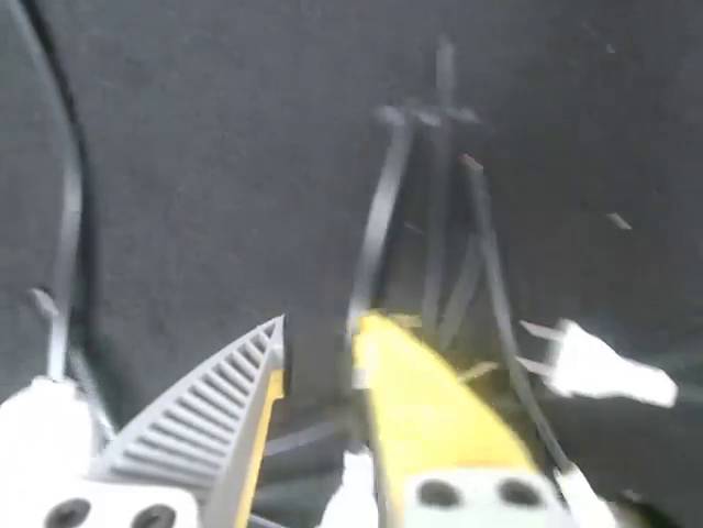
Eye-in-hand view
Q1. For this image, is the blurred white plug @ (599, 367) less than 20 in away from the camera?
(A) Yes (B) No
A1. (A) Yes

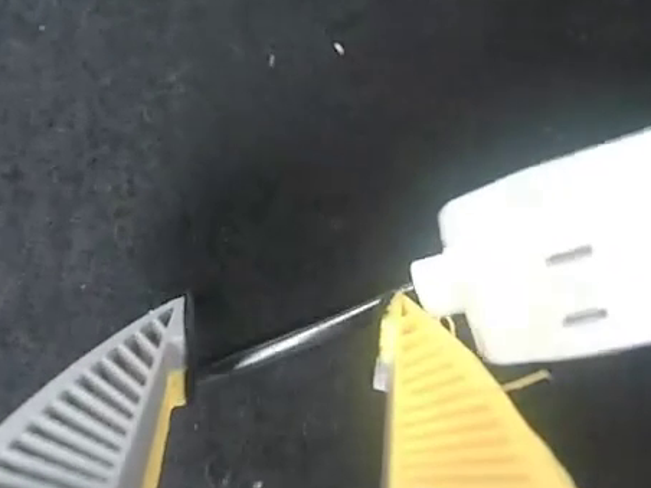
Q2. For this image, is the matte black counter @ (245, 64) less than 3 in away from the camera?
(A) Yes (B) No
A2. (B) No

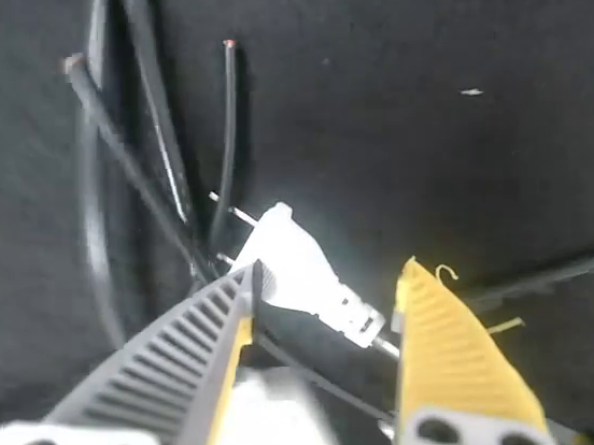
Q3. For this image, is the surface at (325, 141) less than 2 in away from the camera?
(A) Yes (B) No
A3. (B) No

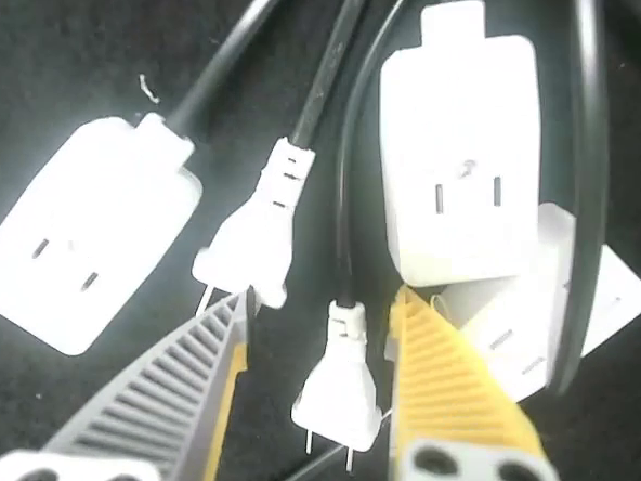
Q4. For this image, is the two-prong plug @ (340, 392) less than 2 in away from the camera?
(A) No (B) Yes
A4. (A) No

